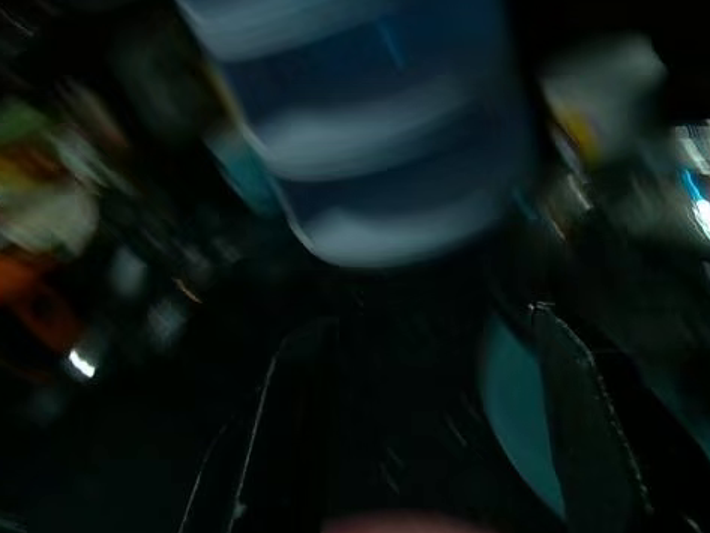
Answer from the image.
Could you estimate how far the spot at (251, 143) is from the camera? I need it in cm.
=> 49.0
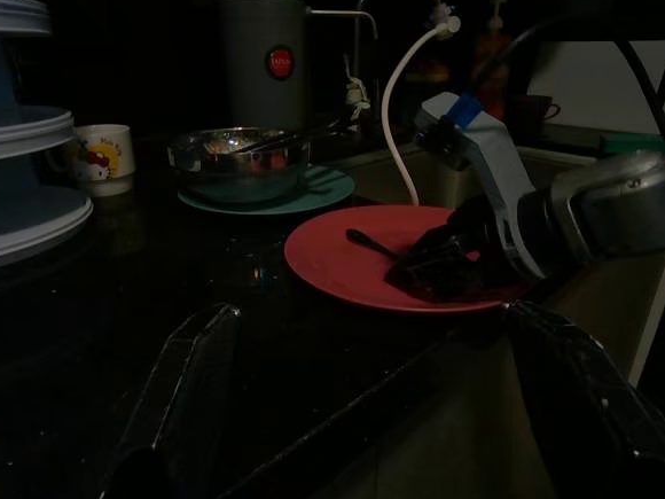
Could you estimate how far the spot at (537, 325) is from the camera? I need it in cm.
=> 9.4
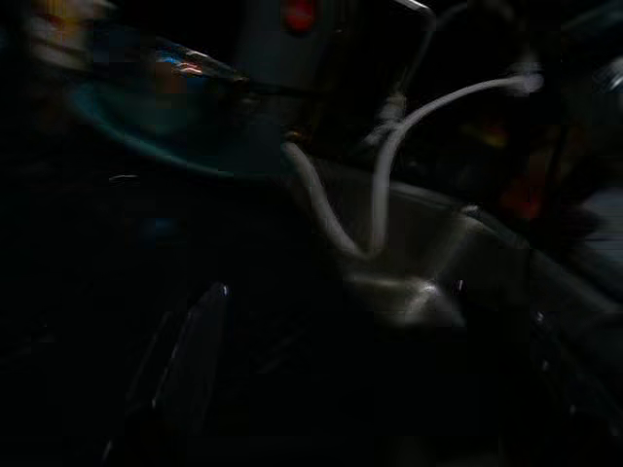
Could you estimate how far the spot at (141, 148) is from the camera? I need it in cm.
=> 31.9
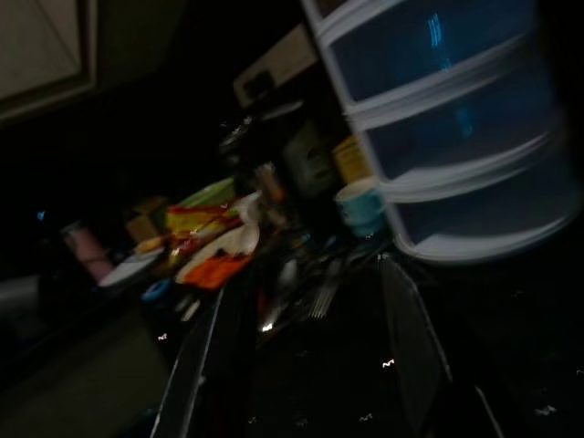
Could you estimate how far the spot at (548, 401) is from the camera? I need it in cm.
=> 25.9
